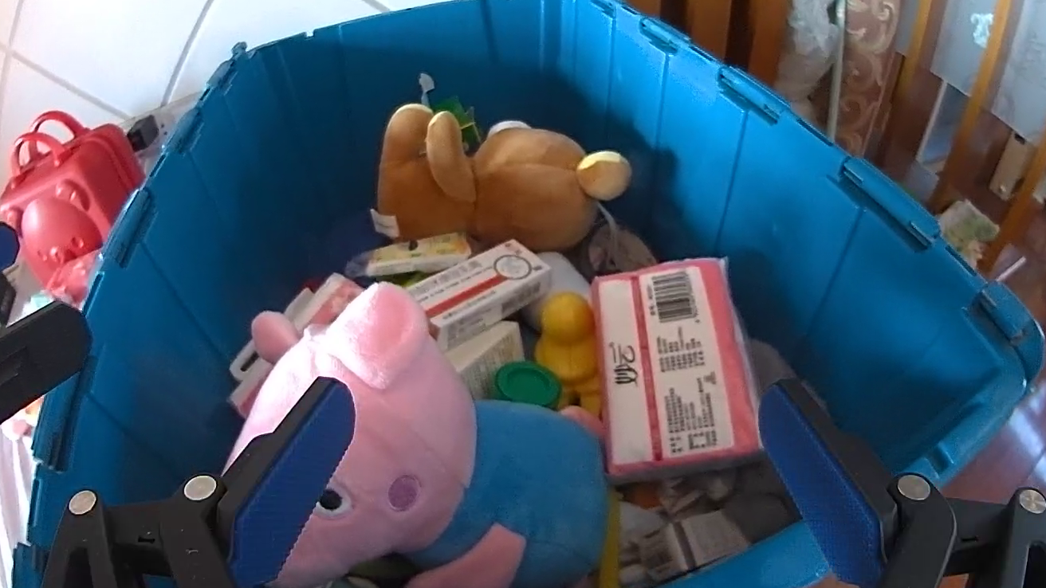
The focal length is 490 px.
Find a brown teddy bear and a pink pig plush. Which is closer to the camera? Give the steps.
Brown teddy bear: at (528, 185), depth ≈ 34.3 cm
Pink pig plush: at (493, 494), depth ≈ 17.4 cm
Compare the depths: 17.4 < 34.3
Closer: pink pig plush
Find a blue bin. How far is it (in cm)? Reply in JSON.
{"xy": [918, 354], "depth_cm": 18.0}
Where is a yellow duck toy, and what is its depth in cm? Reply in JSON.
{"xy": [564, 350], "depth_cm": 30.1}
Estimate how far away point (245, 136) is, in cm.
38.2
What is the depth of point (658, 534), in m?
0.23
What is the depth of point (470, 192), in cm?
35.3
